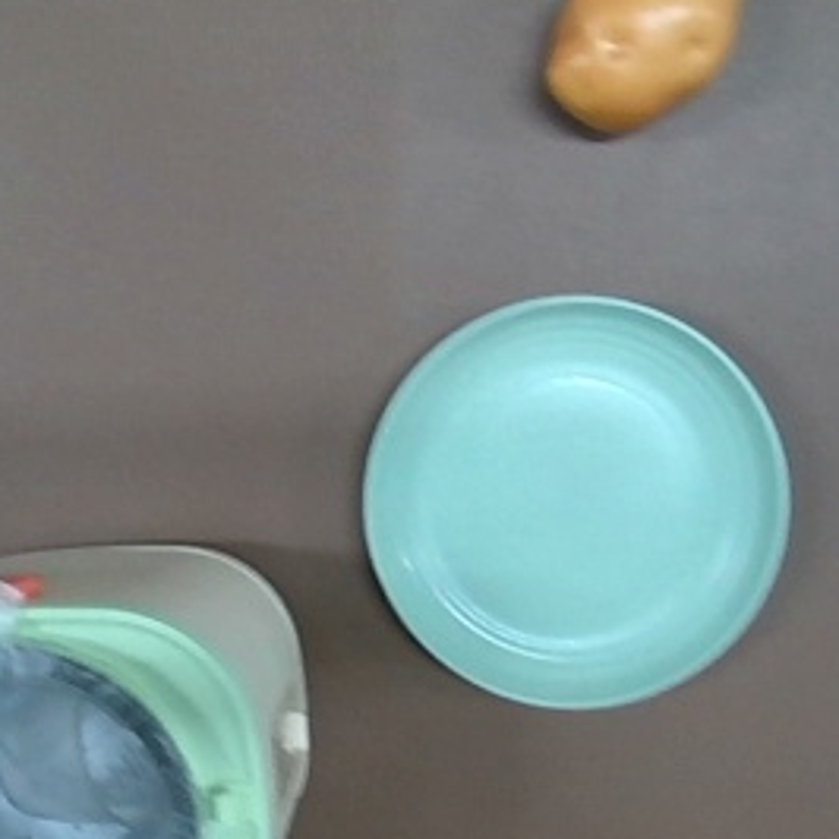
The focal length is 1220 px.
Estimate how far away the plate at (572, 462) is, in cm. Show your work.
Real size ≈ 20.2 cm
Edge pixels: (364, 503), (790, 503)
Size in pixels = 790 - 364 = 426 px
Distance = focal length * real size / size in pixels = 1220 * 20.2 / 426 = 57.8 cm
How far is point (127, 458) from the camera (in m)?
0.61
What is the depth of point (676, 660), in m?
0.60
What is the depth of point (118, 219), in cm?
58.6
